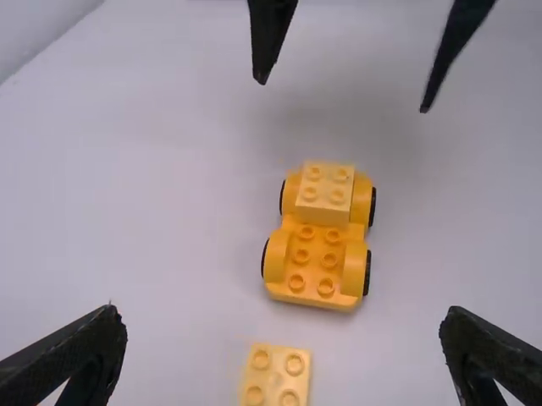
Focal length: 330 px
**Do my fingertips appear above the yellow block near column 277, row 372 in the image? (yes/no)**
Yes.

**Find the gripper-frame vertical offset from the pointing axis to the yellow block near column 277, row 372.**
Down by 2.6 in.

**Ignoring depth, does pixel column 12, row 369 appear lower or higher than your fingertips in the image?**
Lower.

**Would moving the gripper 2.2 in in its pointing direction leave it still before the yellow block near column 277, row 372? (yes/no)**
No.

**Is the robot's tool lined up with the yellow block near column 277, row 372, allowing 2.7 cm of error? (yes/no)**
No.

